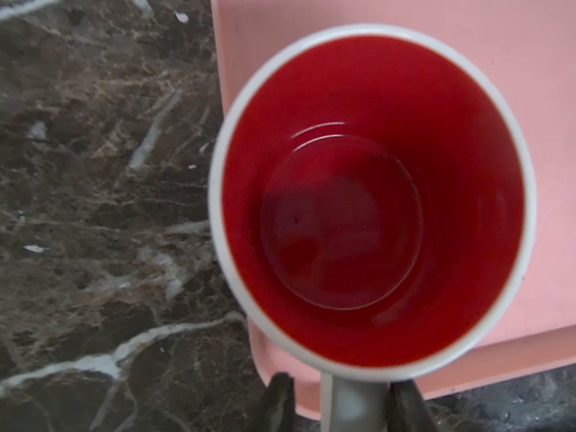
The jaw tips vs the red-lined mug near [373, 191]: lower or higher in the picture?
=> lower
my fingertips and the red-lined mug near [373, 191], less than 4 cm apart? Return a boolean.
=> false
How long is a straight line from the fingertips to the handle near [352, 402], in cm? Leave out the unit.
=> 0.5
